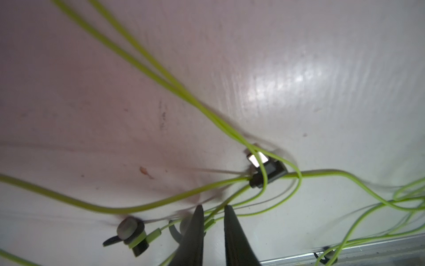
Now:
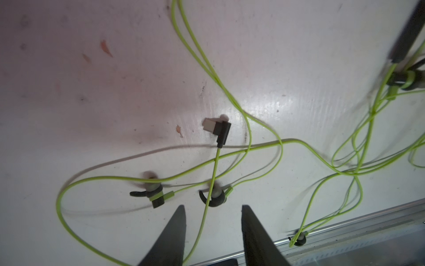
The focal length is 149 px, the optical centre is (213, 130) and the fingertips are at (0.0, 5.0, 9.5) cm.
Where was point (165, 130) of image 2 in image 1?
[123, 173]
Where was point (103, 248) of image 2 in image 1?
out of view
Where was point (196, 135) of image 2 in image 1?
[172, 175]
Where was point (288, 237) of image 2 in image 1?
[313, 251]
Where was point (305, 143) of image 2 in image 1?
[350, 176]
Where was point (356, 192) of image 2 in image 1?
[421, 215]
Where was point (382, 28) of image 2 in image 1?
out of view
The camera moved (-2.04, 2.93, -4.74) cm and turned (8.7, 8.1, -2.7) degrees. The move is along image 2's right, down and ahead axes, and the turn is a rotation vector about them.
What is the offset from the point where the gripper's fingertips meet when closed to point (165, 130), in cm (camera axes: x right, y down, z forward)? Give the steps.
Match in image 1: (123, 173)
Lens distortion: small
Corrected for the turn = (123, 173) rotated by (-8.7, -8.1, 2.7) degrees = (81, 200)
Parallax in x = 81 - 165 = -84 px
Pixels from centre = 81 - 213 = -132 px
Depth = (focal length * move right - pixels from centre * move ahead) / parallax = (149 * (-2.04) - (-132) * (-4.74)) / (-84) = (-303.96 - 625.68) / (-84) = -929.64 / (-84) = 11.1 cm
Right of the camera = (x - centre x) * depth / focal length = (165 - 213) * 11.1 / 149 = -3.6 cm
Down from the camera = (y - centre y) * depth / focal length = (130 - 130) * 11.1 / 149 = 0.0 cm
Offset = (right, down, depth) - fingertips = (-3.6, 0.0, 11.1) - (0.0, 5.0, 9.5) = (-3.6, -5.0, 1.6) cm
Between the fingers? no
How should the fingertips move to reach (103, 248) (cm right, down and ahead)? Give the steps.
Match in image 1: out of view, so can't triangulate
Depth ≈ 17.7 cm
Right of the camera ≈ -13.1 cm
Down from the camera ≈ 13.2 cm
Offset = (right, down, depth) - fingertips = (-13.1, 13.2, 17.7) - (0.0, 5.0, 9.5) = (-13.1, 8.2, 8.2) cm
Between the fingers? no
